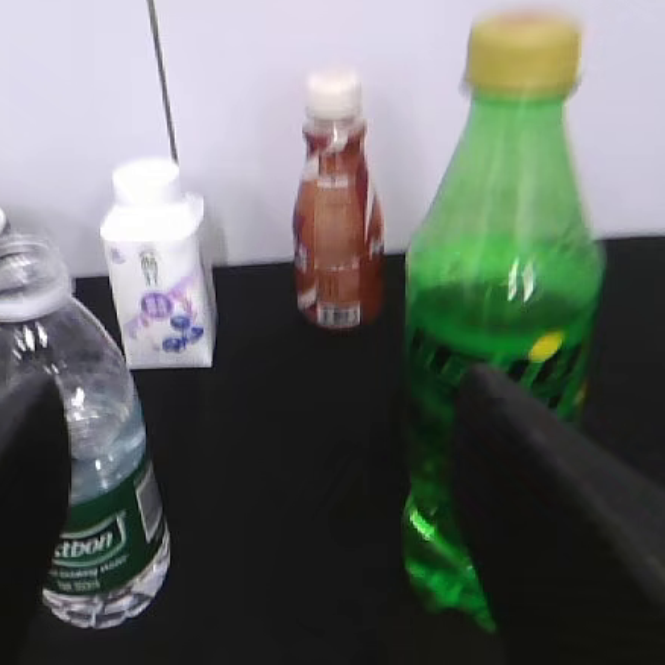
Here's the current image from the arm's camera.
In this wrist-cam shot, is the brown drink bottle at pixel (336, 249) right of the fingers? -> Yep.
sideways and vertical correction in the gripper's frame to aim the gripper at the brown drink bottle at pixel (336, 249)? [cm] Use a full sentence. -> In the gripper frame, pointing the fingers straight at the brown drink bottle at pixel (336, 249) calls for a shift of 4.8 centimetres to the right and 9.2 centimetres down.
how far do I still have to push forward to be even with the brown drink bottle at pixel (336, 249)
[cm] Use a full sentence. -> The remaining forward travel before the fingers are even with the brown drink bottle at pixel (336, 249) is 29.6 centimetres.
